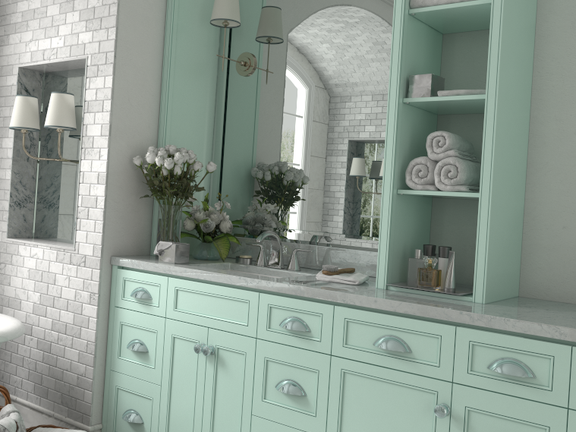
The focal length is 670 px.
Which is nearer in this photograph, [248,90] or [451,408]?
[451,408]

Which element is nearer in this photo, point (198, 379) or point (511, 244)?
point (511, 244)

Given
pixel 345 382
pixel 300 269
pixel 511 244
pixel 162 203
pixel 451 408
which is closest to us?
pixel 451 408

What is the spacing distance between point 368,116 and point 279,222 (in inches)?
32.0

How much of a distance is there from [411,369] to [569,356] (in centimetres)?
59

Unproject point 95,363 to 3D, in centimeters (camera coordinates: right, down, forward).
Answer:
(-106, 81, 368)

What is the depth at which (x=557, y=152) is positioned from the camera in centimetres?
305

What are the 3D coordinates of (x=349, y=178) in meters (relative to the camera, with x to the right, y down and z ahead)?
(0.33, -0.21, 3.67)

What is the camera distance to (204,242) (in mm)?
3908

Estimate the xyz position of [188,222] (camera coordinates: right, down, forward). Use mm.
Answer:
(-571, 35, 3845)

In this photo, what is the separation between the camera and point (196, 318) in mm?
3329

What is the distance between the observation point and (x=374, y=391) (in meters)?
2.76

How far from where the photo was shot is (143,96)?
383 cm

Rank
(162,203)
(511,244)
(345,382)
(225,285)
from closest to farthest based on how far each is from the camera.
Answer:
(345,382) → (511,244) → (225,285) → (162,203)

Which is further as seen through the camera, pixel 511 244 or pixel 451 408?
pixel 511 244

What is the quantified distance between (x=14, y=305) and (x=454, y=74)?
9.58ft

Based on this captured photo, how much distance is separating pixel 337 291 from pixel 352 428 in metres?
0.56

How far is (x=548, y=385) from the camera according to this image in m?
2.37

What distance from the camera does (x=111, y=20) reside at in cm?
366

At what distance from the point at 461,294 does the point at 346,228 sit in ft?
3.19

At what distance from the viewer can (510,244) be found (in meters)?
3.00

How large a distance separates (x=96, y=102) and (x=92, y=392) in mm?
1608

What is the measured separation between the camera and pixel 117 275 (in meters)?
3.69
